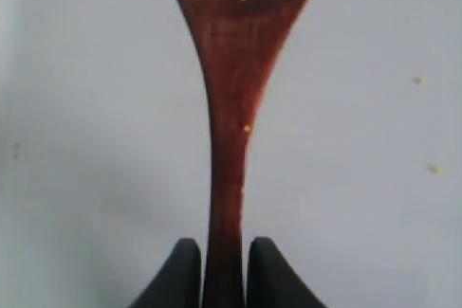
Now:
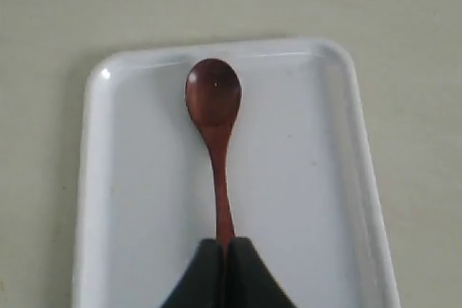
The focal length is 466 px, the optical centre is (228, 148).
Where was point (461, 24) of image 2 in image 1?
out of view
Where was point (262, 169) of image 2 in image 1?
[322, 143]
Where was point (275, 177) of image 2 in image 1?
[349, 168]
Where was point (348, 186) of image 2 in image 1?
out of view
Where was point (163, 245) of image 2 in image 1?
[92, 278]
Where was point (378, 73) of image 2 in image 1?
out of view
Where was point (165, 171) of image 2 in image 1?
[111, 116]
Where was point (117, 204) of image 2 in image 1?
[5, 174]
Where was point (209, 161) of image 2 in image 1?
[207, 108]
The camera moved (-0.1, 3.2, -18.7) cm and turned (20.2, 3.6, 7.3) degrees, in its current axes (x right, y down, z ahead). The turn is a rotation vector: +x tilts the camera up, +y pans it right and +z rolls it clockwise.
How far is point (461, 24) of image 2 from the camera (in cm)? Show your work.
In image 1: out of view, so can't triangulate
Depth by eye ≈ 36.2 cm
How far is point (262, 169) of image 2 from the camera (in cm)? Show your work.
In image 1: (322, 143)
Lens distortion: small
Without the rotation = (322, 143) rotated by (-20.2, -3.6, -7.3) degrees = (305, 301)
Shift in y = 301 - 169 = 132 px
Pixels from centre = 301 - 148 = 153 px
Depth = (focal length · move down - pixels from centre · move ahead) / shift = (466 · 3.2 - 153 · (-18.7)) / 132 = (1491.2 - (-2861.1)) / 132 = 4352.3 / 132 = 33.0 cm
